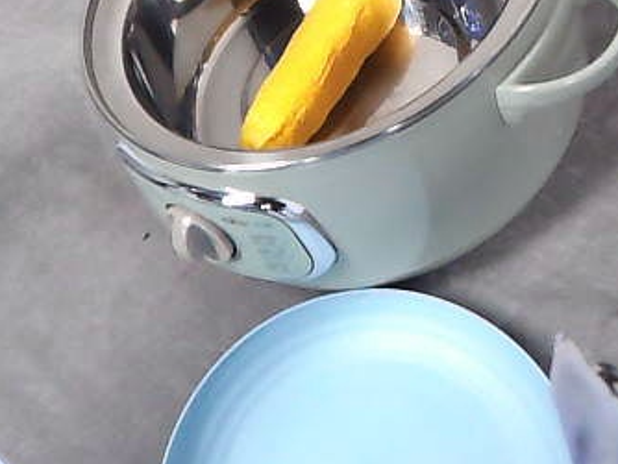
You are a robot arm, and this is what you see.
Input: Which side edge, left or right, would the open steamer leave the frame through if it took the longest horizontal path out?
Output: Left.
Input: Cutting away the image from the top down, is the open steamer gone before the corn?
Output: No.
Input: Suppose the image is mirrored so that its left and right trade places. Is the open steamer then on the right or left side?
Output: Left.
